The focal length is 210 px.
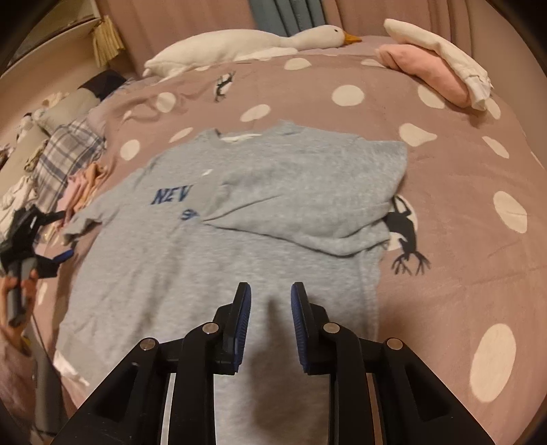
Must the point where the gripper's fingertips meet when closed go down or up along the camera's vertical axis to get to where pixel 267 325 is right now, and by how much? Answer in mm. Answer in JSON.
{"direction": "down", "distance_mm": 29}

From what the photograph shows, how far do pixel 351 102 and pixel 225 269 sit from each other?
0.370m

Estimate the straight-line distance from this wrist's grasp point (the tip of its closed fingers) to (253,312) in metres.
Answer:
0.035

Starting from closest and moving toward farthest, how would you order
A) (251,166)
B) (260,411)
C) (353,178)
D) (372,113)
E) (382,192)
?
(260,411)
(382,192)
(353,178)
(251,166)
(372,113)

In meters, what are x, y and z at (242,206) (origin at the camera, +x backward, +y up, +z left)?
(-0.226, 0.031, 0.034)

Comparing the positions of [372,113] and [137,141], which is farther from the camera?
[137,141]

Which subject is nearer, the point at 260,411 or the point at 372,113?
the point at 260,411

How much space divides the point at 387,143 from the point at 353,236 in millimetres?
113

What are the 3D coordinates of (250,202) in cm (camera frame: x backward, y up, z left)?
(-22.5, 3.5, 2.4)

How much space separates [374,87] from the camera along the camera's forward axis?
0.313 metres

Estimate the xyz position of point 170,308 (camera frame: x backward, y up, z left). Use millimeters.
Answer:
(-167, -67, 93)

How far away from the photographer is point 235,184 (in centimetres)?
23.7

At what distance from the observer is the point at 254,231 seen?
19.9 centimetres

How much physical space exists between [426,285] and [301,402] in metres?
0.126

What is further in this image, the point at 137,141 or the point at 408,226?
the point at 137,141

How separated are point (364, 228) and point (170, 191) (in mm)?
273

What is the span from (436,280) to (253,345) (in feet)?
0.497

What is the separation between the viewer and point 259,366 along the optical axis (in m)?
0.126

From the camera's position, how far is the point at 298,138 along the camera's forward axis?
28.1cm

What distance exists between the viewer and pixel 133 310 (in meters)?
0.171

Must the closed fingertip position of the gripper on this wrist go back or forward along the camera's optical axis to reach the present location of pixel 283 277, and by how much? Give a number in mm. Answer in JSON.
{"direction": "forward", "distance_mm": 33}

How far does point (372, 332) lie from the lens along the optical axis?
0.389 ft

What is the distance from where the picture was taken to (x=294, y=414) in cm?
10.0

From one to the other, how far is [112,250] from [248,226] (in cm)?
21.9

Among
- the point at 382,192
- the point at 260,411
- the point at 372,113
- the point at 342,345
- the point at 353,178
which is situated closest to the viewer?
the point at 342,345

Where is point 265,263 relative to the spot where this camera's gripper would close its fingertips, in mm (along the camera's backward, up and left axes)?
(-45, 13, 7)

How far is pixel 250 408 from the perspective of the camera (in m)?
0.108
